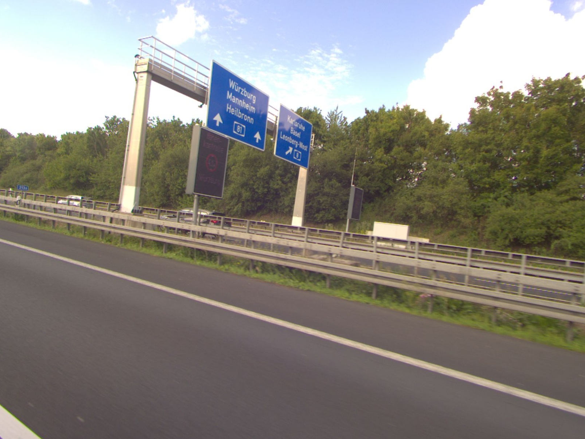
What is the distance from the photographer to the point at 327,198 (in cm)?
3249

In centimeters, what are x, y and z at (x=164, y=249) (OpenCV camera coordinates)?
(-485, 110, 1345)

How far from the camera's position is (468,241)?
27288 millimetres

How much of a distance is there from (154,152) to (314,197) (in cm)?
2624

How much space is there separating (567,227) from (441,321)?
74.5 feet

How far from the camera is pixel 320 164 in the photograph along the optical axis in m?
32.6

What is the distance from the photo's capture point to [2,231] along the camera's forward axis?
1340 centimetres

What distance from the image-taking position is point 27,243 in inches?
429

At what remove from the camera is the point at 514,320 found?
8.65 m

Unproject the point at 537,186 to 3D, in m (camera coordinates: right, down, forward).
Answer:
(20.32, -2.63, 30.66)

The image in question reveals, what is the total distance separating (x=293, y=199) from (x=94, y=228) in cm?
2101

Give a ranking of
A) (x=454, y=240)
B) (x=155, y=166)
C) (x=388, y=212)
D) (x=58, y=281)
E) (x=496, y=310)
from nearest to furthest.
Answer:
(x=58, y=281)
(x=496, y=310)
(x=454, y=240)
(x=388, y=212)
(x=155, y=166)

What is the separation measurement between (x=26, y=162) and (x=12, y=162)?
8823 millimetres

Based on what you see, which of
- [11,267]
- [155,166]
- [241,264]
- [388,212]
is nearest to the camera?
[11,267]

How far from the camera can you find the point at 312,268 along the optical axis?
9.84 metres

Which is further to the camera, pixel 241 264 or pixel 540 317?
pixel 241 264

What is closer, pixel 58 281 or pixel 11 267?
pixel 58 281

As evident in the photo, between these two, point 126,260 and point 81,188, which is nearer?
point 126,260

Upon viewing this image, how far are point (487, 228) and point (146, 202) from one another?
126ft

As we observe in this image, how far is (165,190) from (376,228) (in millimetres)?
26770

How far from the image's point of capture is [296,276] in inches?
414

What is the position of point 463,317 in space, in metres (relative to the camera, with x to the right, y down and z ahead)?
(3.95, 2.17, 8.39)

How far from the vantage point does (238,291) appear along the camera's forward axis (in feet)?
26.0
